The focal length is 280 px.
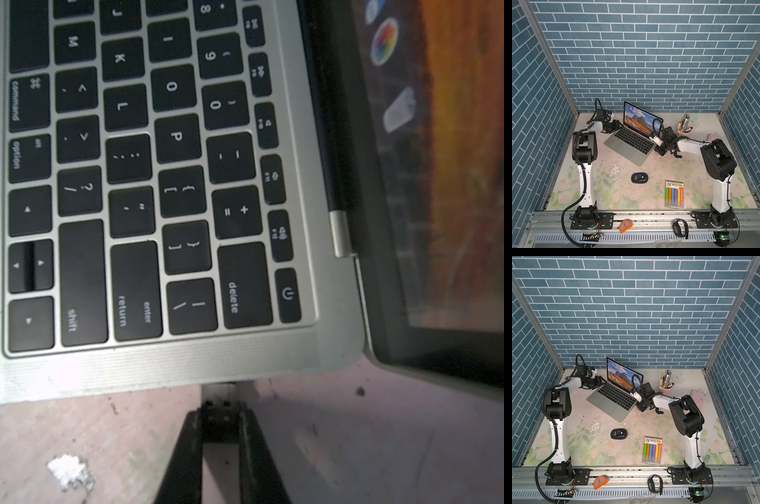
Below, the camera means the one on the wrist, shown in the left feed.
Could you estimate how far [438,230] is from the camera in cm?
7.5

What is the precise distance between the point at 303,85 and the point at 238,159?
0.034 metres

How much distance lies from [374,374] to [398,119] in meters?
0.078

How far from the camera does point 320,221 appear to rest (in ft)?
0.336

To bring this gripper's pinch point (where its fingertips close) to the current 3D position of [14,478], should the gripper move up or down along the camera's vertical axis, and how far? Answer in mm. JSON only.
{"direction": "down", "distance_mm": 23}

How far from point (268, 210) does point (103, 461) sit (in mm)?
102

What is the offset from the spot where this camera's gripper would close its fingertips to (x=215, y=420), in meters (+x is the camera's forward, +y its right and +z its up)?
(0.001, 0.000, 0.000)

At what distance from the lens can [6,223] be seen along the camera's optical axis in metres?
0.091

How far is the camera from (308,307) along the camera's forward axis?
0.099 metres

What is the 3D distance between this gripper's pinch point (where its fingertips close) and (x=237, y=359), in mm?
21

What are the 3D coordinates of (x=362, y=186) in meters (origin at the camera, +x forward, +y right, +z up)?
(0.096, 0.034, 0.019)

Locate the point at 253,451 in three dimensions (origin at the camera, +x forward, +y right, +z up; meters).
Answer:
(0.073, 0.000, -0.048)

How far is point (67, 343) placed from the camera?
88 millimetres

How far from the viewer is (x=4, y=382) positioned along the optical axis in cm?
8.5

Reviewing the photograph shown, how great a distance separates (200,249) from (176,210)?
0.015 metres

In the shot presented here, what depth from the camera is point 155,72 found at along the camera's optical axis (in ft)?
0.332

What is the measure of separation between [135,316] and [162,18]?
103 millimetres

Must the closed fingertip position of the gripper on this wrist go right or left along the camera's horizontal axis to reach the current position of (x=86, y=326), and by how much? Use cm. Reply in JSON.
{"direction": "left", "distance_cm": 4.4}

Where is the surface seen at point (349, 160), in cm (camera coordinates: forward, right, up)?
(10.1, 3.1, 2.8)

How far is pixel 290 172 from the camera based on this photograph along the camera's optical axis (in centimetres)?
10.3

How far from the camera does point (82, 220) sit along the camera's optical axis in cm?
9.3

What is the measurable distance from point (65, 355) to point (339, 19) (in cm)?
13.8
